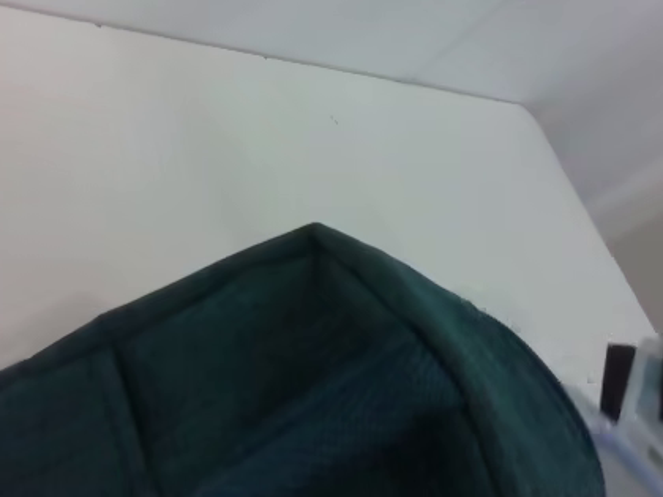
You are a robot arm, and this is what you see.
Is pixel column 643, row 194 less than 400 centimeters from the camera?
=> Yep
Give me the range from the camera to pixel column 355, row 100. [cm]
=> 66.5 centimeters
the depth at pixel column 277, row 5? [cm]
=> 55.2 centimeters
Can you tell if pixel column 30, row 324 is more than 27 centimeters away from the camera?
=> Yep
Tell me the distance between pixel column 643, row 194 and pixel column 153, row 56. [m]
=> 1.144 meters
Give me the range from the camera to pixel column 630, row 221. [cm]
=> 166.7 centimeters
